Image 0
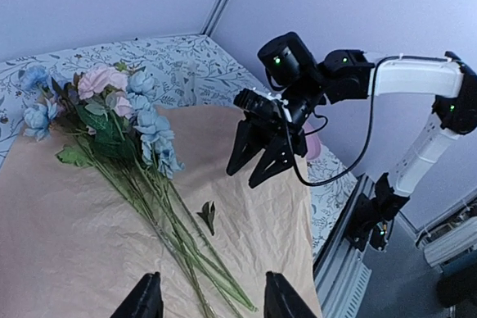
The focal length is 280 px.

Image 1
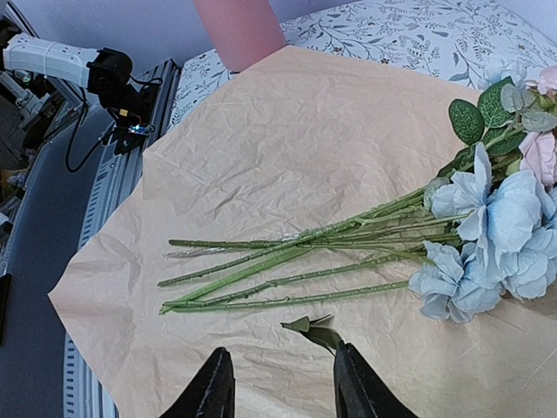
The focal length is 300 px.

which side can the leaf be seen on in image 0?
left
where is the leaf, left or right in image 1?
right
